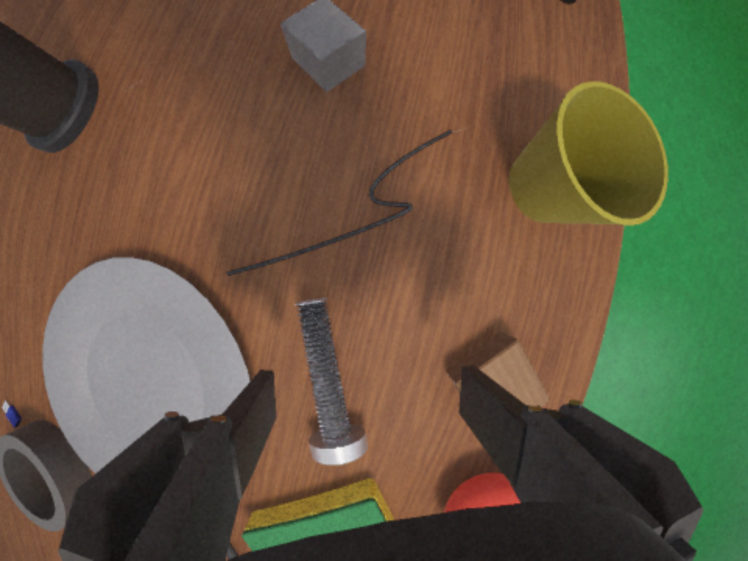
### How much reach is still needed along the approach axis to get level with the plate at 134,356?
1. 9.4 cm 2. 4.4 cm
1

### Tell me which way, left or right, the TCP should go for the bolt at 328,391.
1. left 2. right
1

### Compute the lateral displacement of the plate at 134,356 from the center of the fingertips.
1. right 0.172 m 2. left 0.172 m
2

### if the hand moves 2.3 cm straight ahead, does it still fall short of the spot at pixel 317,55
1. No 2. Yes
2

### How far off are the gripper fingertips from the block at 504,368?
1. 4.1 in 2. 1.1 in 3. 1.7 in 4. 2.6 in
1

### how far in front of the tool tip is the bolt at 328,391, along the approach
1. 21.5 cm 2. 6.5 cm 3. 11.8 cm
2

